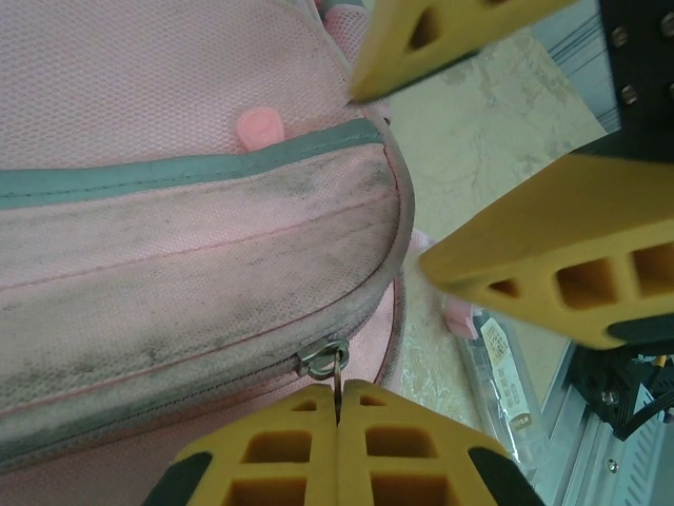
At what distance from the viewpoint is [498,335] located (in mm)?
282

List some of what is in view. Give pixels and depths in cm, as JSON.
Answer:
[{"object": "slider", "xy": [318, 359], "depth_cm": 9.8}, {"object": "packet", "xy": [500, 369], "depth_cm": 27.3}]

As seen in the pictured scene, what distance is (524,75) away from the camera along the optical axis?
1.512 ft

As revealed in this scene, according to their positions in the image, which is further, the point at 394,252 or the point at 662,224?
the point at 394,252

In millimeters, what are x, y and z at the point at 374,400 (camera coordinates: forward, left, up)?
(81, -8, -30)

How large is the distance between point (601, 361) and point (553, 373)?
0.175 feet

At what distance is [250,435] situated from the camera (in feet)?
0.227

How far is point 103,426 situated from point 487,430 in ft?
0.857

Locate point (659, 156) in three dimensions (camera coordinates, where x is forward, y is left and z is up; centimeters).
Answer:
(9.2, -7.4, 2.1)

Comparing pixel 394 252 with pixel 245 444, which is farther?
pixel 394 252

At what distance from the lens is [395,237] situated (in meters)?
0.120

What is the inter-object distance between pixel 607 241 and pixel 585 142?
1.626 feet

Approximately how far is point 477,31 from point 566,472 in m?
0.339

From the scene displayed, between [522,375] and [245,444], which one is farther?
[522,375]

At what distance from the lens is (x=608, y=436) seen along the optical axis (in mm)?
332

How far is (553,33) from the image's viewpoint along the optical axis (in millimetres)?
544

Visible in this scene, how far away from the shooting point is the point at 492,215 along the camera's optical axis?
0.102 metres

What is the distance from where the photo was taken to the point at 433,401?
0.855 feet
